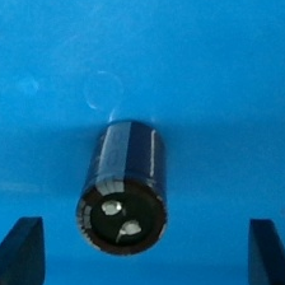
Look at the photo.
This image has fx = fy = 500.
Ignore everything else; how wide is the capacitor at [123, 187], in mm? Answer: It's about 28 mm across.
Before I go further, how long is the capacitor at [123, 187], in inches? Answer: It's about 2.0 in long.
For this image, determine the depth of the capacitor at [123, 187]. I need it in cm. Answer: 16.1 cm from the camera.
